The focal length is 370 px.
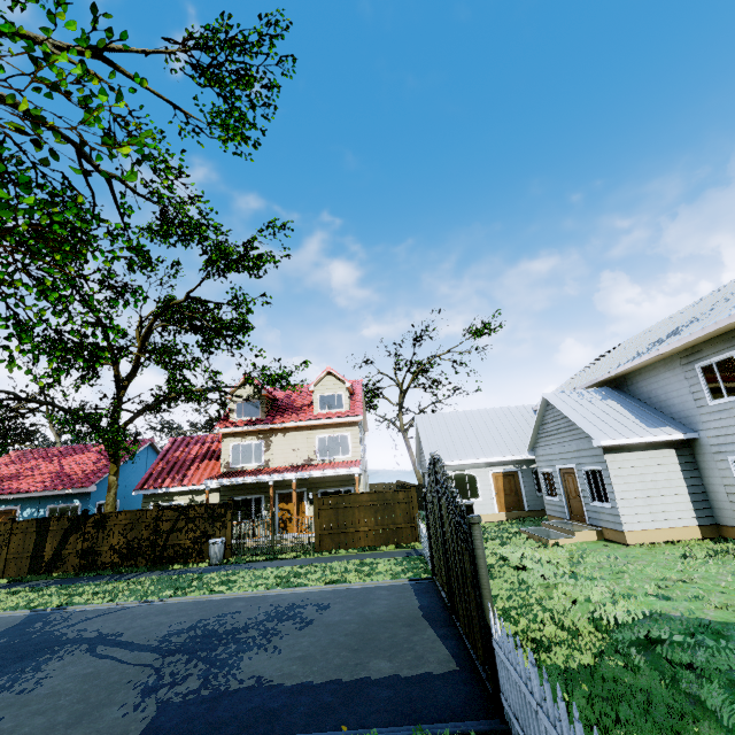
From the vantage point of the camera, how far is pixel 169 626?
9.05 meters

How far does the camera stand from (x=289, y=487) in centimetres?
2050

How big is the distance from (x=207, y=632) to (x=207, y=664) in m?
1.80

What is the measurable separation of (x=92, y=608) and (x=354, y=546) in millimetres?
9143

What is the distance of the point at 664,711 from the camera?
173 inches

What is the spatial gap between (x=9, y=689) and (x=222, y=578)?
6.87 m

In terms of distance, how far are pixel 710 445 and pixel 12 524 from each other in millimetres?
28203

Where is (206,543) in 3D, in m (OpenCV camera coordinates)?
(-7.11, 7.76, 16.19)

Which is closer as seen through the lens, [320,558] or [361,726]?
[361,726]

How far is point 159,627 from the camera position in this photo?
356 inches

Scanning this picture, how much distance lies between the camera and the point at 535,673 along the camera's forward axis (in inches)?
133

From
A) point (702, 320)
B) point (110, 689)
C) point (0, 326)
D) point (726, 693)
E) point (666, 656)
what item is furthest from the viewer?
point (702, 320)

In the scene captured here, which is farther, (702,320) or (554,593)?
(702,320)

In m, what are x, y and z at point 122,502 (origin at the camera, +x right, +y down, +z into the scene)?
(-16.05, 8.84, 24.06)

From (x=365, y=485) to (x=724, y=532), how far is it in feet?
53.9

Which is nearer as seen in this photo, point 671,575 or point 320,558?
point 671,575

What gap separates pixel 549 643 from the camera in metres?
6.14

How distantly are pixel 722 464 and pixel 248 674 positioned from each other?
14.5m

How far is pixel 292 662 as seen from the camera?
6680 mm

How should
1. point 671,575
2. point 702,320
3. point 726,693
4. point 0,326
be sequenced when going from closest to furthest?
point 726,693
point 671,575
point 0,326
point 702,320

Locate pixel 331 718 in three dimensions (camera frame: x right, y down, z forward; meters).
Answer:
(-0.49, 4.79, 5.02)

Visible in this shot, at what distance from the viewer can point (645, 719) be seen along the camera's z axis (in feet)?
14.3

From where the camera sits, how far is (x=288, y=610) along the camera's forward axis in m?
9.47
